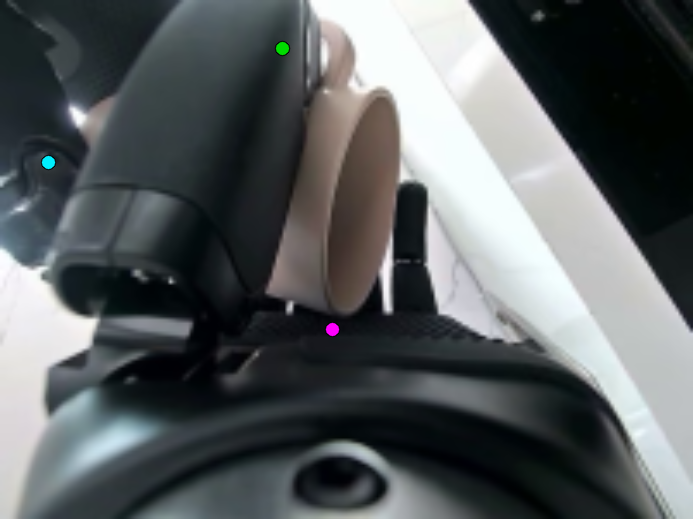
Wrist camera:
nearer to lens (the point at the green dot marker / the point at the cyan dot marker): the point at the green dot marker
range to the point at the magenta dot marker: 10.2 cm
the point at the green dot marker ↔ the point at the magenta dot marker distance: 7.8 cm
